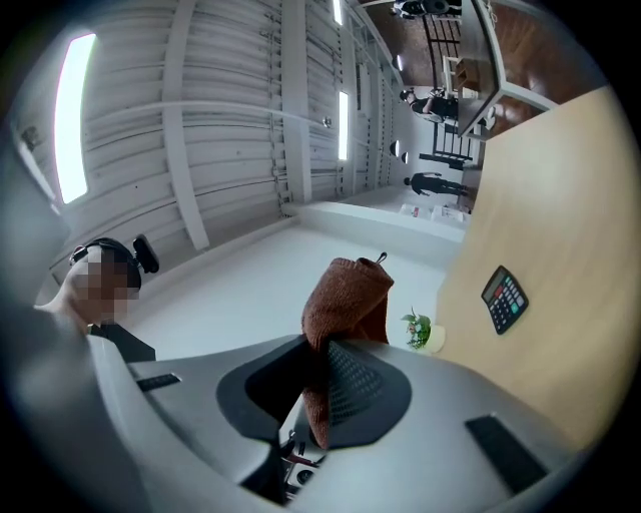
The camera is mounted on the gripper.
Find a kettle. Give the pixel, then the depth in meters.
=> Not in view
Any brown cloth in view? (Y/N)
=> Y
